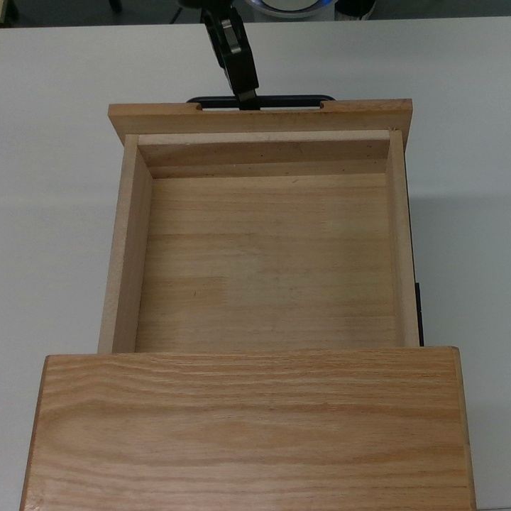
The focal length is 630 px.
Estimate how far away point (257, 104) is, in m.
0.68
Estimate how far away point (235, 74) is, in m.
0.61
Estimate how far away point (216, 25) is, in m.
0.59
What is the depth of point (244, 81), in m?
0.63
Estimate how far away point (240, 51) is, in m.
0.59
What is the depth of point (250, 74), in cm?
62.6
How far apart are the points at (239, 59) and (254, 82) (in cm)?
4.1
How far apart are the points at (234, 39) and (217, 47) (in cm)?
3.9
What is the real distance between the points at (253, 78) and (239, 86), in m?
0.02
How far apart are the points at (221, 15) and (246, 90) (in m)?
0.09
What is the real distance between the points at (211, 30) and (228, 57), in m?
0.05
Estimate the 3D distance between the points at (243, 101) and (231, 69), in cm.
6.0
